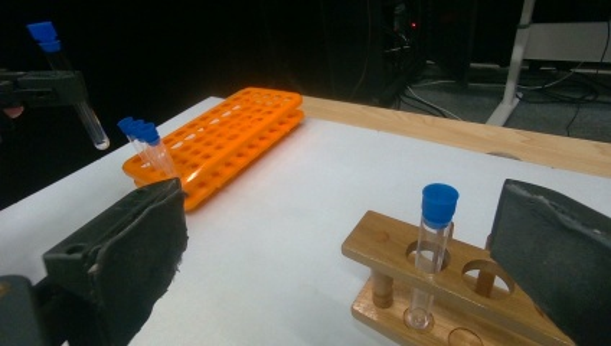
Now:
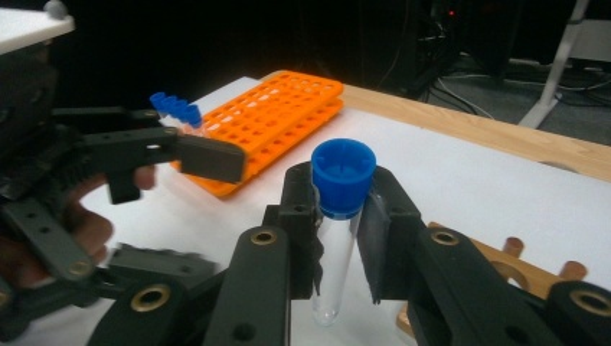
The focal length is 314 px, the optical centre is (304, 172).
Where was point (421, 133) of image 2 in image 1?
[377, 135]
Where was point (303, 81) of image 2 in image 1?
[264, 95]
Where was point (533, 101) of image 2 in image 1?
[497, 102]
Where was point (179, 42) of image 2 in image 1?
[149, 69]
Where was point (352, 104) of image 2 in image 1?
[313, 114]
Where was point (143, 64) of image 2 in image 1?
[113, 92]
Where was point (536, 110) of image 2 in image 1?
[500, 109]
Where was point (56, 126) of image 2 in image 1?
moved
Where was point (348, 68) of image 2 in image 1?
[319, 83]
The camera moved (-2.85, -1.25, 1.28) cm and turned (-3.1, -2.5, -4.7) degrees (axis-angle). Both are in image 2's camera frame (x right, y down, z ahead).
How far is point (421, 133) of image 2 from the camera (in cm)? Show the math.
Match in image 1: (377, 135)
Lens distortion: small
Without the rotation = (377, 135) rotated by (3.1, 2.5, 4.7) degrees = (396, 124)
Parallax in x = 396 - 421 = -25 px
Pixels from centre = 396 - 304 = 92 px
Depth = (focal length * move right - pixels from centre * move ahead) / parallax = (314 * (-2.85) - 92 * 1.28) / (-25) = (-894.9 - 117.76) / (-25) = -1012.66 / (-25) = 40.5 cm
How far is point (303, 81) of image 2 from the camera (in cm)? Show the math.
Match in image 1: (264, 95)
Lens distortion: small
Without the rotation = (264, 95) rotated by (3.1, 2.5, 4.7) degrees = (285, 75)
Parallax in x = 285 - 303 = -18 px
Pixels from centre = 285 - 304 = -19 px
Depth = (focal length * move right - pixels from centre * move ahead) / parallax = (314 * (-2.85) - (-19) * 1.28) / (-18) = (-894.9 - (-24.32)) / (-18) = -870.58 / (-18) = 48.4 cm
